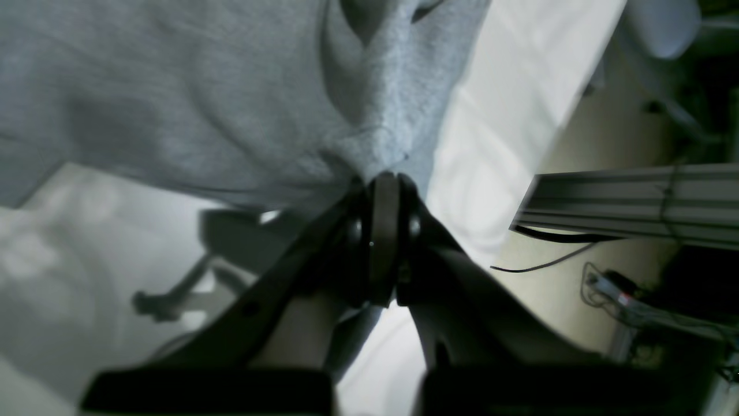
**Question:** which is deeper point [172, 308] or point [648, 180]
**Answer:** Point [648, 180].

**Question:** distance from camera to point [541, 193]?
**Answer:** Approximately 421mm.

**Question:** How much farther from the viewer is point [543, 309] than point [50, 171]?
**Answer:** Approximately 1513mm.

